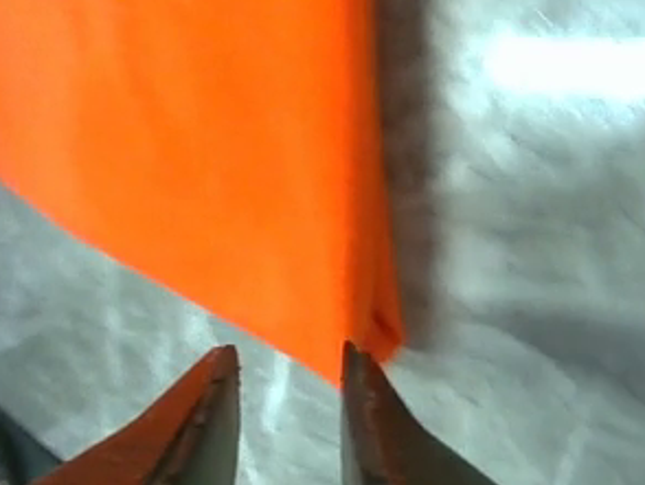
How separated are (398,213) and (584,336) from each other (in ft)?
0.139

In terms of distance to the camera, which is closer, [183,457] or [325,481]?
[183,457]

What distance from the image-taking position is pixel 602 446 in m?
0.148

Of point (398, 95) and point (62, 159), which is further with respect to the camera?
point (62, 159)

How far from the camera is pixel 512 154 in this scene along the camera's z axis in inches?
5.43

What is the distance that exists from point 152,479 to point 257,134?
94 millimetres

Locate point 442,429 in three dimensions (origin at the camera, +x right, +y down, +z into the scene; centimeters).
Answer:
(2.5, 3.9, 18.0)

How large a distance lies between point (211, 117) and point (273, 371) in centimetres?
7.6

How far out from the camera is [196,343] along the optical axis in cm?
25.2

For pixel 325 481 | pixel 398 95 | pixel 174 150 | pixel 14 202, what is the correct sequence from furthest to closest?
pixel 14 202, pixel 325 481, pixel 174 150, pixel 398 95

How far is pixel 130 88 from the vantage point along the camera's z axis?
200mm

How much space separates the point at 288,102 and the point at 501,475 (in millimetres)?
84

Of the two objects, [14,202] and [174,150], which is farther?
[14,202]

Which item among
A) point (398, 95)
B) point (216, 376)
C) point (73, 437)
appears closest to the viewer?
point (216, 376)

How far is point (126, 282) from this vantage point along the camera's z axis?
0.273 metres

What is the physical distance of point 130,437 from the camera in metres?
0.101

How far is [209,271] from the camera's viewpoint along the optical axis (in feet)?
0.669

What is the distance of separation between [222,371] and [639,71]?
74 mm

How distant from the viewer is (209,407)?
0.118m

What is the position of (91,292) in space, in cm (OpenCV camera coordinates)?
(-8.1, 1.8, 30.1)

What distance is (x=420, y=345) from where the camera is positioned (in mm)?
174

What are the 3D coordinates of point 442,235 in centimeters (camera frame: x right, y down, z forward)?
(2.2, -0.1, 15.7)

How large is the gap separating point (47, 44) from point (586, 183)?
15.0cm
